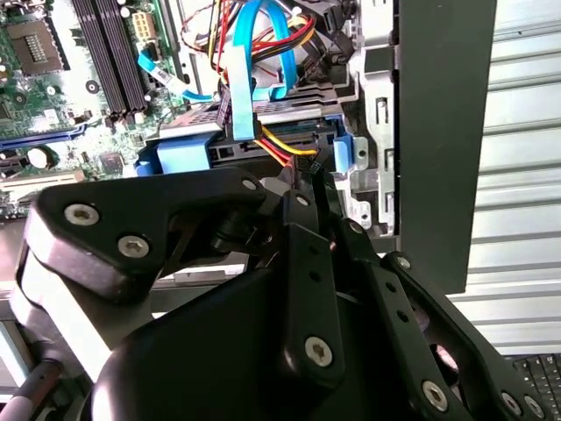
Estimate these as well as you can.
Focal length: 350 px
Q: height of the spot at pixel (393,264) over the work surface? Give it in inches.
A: Relative to the work surface, the height of the spot at pixel (393,264) is 8.5 inches.
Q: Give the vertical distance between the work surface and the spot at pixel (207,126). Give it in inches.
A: Measured up from the work surface, the spot at pixel (207,126) is at 5.1 inches.
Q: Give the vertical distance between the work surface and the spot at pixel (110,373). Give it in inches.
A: Relative to the work surface, the height of the spot at pixel (110,373) is 10.9 inches.
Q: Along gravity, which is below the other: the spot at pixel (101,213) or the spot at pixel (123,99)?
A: Of the spot at pixel (101,213) and the spot at pixel (123,99), the spot at pixel (123,99) is lower.
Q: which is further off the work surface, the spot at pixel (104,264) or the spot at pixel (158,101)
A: Of the spot at pixel (104,264) and the spot at pixel (158,101), the spot at pixel (104,264) is higher.
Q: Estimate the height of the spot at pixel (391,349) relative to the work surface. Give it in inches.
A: Measured up from the work surface, the spot at pixel (391,349) is at 10.2 inches.
